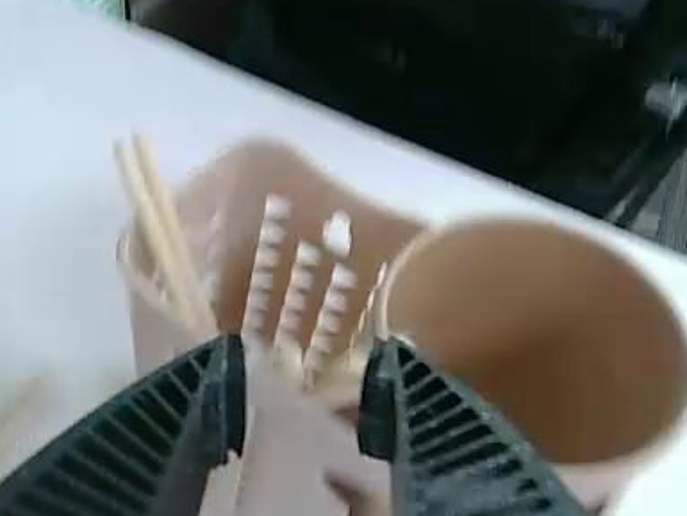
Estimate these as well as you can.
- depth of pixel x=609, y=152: 76.7 centimeters
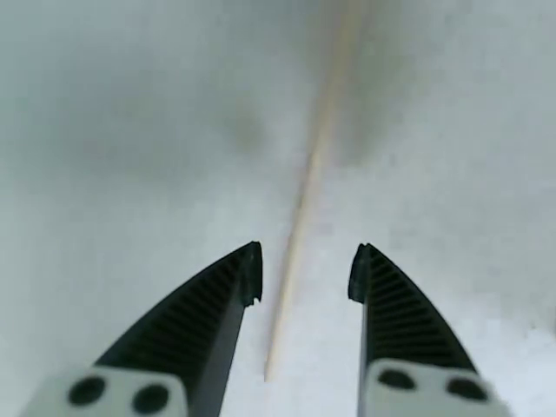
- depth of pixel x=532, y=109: 13.9 centimeters
